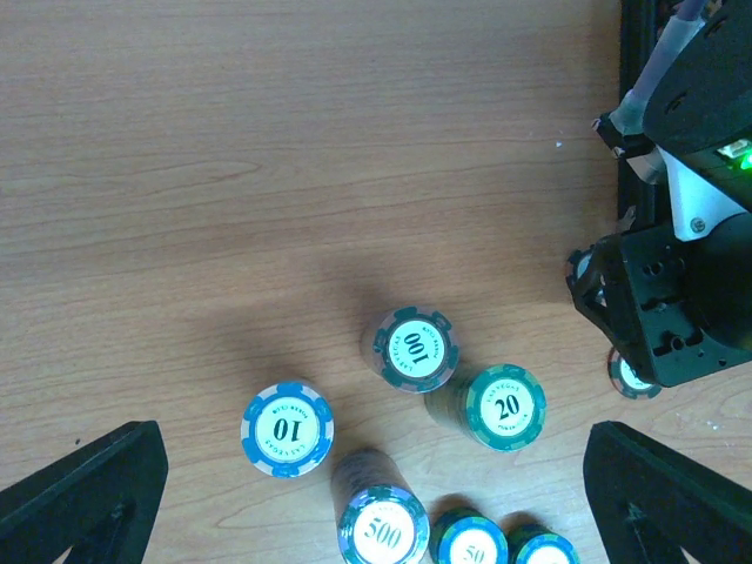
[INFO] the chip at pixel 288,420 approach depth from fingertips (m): 0.083
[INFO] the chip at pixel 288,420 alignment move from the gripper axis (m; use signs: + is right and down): (-0.037, 0.065)
